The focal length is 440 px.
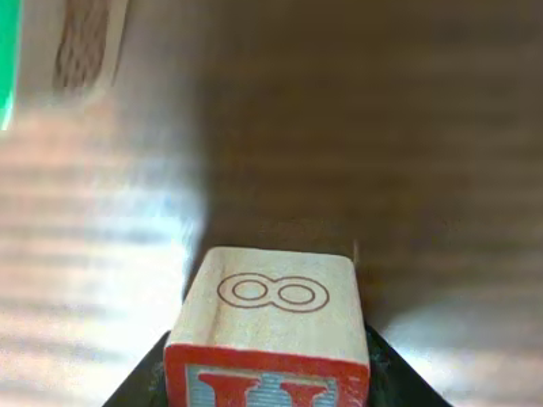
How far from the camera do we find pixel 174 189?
0.285 feet

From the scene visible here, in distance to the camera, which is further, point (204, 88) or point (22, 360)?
point (22, 360)

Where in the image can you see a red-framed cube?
(272, 323)

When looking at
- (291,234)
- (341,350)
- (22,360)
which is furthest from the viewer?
(22,360)

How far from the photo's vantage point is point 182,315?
0.238 ft

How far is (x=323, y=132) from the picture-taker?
0.261ft

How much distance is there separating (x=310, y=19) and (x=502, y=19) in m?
0.030

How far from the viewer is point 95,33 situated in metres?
0.069

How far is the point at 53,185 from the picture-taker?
8.9 centimetres

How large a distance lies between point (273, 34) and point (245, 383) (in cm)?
5.7

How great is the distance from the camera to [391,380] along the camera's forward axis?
0.224ft

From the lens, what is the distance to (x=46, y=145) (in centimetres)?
8.6

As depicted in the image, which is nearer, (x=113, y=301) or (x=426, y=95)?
(x=426, y=95)

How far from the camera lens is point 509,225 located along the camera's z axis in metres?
0.083

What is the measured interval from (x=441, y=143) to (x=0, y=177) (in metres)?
0.088

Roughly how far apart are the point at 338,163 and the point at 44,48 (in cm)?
5.1

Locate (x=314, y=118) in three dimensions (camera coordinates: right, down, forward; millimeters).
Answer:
(8, -15, 79)

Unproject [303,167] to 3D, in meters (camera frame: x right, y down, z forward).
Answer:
(0.006, -0.007, 0.082)
